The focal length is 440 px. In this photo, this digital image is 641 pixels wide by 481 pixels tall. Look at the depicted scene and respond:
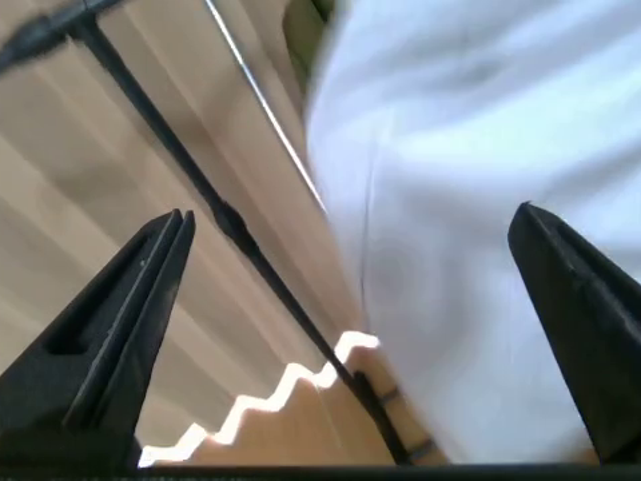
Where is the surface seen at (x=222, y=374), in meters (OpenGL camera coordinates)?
(-0.258, -0.355, -1.145)

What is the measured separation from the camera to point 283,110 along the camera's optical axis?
0.770 metres

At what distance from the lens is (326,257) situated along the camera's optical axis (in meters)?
1.028

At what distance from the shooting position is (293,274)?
1.030 meters

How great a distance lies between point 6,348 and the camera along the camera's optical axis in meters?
0.862

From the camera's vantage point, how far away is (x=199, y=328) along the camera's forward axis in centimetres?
101.9

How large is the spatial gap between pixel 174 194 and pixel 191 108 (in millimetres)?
164

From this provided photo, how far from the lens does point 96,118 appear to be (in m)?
0.676

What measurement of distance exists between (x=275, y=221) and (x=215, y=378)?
1.649 ft

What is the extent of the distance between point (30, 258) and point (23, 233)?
0.056 meters

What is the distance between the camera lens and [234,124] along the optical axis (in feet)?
2.496

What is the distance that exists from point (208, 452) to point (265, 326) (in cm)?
45.3

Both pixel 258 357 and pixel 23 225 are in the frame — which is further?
pixel 258 357

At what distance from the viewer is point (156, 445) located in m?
1.233

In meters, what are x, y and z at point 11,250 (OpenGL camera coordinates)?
(-0.538, -0.017, -0.748)

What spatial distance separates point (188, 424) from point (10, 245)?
72.5 centimetres

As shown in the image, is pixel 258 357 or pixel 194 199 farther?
pixel 258 357

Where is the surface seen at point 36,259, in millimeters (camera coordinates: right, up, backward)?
(-512, -35, -776)

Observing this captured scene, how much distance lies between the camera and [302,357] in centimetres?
122.4

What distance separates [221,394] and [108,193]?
683 millimetres

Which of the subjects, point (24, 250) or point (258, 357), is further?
point (258, 357)
